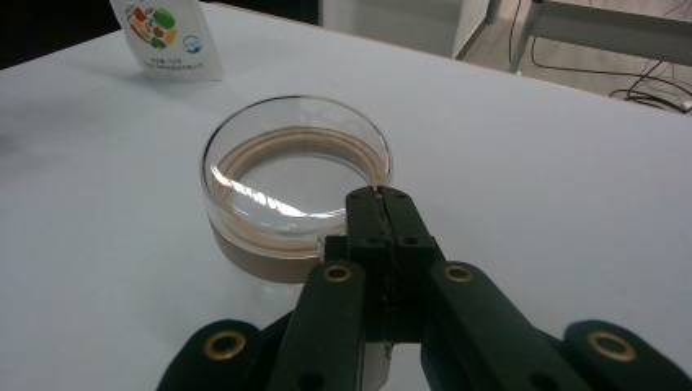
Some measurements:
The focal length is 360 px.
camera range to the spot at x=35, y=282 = 221 mm.
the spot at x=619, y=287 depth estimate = 222 mm.
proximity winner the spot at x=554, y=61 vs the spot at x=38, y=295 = The spot at x=38, y=295.
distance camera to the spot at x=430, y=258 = 80 mm.
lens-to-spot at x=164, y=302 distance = 213 mm.
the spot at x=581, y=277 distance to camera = 226 mm.
